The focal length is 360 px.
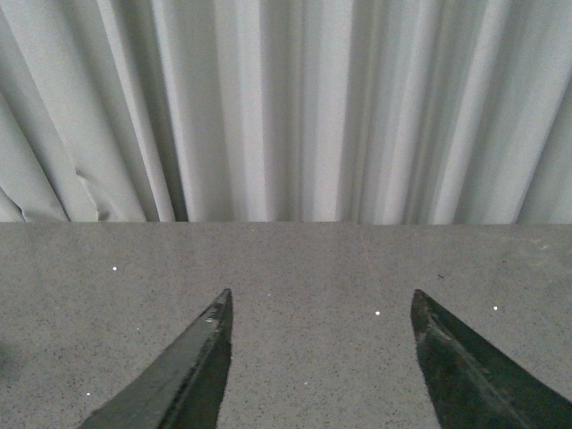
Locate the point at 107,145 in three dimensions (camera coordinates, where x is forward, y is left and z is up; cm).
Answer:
(60.9, 30.8, 12.7)

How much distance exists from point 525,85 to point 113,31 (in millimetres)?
651

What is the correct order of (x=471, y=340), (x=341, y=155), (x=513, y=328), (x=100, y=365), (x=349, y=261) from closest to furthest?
(x=471, y=340), (x=100, y=365), (x=513, y=328), (x=349, y=261), (x=341, y=155)

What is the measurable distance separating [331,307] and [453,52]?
451 millimetres

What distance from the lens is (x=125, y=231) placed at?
656 mm

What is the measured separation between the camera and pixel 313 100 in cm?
61.3

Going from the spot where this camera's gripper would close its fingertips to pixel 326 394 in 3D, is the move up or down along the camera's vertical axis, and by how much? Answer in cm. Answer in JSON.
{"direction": "down", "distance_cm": 16.6}

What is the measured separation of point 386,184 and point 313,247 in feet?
0.602

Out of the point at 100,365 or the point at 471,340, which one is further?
the point at 100,365

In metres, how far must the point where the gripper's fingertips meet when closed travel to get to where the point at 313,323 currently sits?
0.383

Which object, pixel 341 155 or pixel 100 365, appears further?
pixel 341 155

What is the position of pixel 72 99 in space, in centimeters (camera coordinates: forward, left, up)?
(55.6, 33.7, 18.8)

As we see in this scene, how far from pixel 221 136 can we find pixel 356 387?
0.478 m

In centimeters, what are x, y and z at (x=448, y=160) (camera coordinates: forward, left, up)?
(63.9, -29.2, 10.6)

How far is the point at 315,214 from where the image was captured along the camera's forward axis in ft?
2.338

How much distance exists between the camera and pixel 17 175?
627 mm

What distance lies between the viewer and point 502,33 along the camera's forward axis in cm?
52.9

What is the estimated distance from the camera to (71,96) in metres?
0.553

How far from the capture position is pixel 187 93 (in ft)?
1.916

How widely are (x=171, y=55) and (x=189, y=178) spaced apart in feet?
0.680

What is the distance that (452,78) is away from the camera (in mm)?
590

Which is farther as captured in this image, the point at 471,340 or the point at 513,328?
the point at 513,328

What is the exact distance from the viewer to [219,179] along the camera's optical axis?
2.291ft

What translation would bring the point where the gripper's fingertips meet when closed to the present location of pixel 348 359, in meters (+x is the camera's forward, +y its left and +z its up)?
(0.315, -0.064, -0.143)

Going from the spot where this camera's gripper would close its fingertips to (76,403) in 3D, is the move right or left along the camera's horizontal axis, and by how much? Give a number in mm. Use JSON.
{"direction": "left", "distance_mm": 230}

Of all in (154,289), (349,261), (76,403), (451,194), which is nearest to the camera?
(76,403)

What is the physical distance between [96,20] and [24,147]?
0.255m
